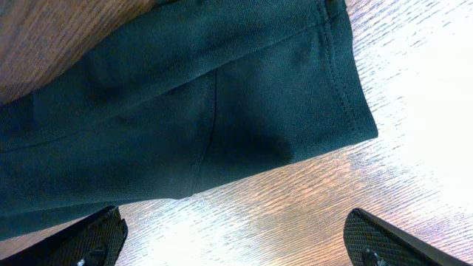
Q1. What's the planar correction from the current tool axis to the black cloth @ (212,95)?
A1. You'd move 1 centimeter left and 3 centimeters up.

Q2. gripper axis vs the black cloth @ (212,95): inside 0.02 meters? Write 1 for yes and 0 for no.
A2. 0

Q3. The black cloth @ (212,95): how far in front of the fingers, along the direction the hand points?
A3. Still 6 centimeters.

